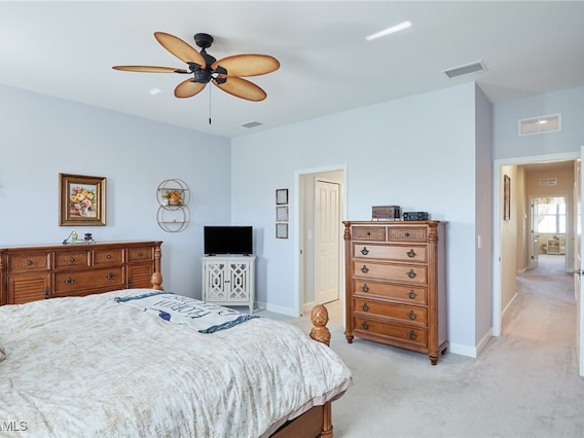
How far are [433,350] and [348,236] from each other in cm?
144

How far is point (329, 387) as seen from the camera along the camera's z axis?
6.68ft

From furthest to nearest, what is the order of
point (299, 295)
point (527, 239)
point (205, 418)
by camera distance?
1. point (527, 239)
2. point (299, 295)
3. point (205, 418)

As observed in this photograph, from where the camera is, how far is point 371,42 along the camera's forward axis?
289cm

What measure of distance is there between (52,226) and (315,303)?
151 inches

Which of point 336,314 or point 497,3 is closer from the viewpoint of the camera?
point 497,3

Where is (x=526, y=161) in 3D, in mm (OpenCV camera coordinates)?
(2742, -667, 4191)

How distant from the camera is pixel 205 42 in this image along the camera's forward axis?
277cm

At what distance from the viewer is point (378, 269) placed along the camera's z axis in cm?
389

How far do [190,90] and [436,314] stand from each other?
311cm

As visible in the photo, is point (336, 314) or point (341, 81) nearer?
point (341, 81)

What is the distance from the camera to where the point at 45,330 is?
198 centimetres

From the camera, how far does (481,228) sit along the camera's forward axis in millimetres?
4012

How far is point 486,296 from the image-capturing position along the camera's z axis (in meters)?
4.22

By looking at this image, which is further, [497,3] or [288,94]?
[288,94]

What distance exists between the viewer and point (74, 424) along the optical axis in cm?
114

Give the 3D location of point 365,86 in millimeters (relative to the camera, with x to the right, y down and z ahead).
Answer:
(798, -1438, 3867)

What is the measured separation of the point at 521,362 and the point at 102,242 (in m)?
4.93

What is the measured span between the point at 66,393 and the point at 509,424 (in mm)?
2769

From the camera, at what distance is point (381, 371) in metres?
3.36

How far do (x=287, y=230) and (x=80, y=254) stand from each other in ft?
9.20

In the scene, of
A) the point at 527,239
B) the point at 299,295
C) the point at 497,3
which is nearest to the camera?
the point at 497,3

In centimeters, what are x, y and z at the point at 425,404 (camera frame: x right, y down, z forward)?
(103, 144, 276)
